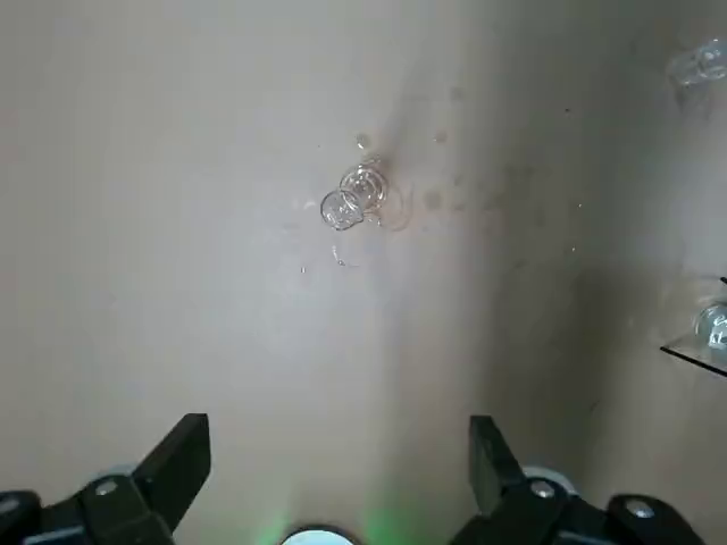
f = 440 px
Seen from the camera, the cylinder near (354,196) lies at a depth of 56.0 cm.
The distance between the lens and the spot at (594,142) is 52.9 cm.
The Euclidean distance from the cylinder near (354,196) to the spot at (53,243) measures 42.1 cm.
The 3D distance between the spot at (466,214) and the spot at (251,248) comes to 28.4 cm.
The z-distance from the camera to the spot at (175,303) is 61.4 cm.
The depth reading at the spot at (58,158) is 57.0 cm.
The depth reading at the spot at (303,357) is 62.4 cm.
